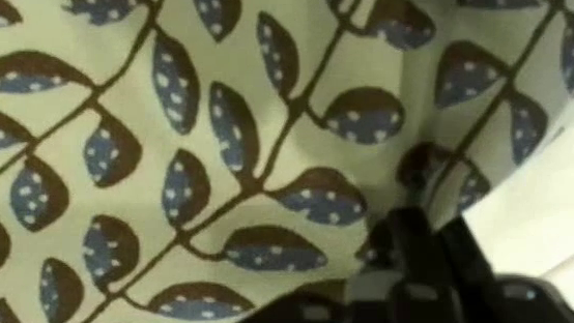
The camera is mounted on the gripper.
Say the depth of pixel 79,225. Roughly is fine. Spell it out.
Nineteen centimetres
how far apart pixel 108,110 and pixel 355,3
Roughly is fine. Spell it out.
Six centimetres
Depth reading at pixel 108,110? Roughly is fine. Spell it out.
Eighteen centimetres
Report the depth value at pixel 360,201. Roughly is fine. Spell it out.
Seventeen centimetres
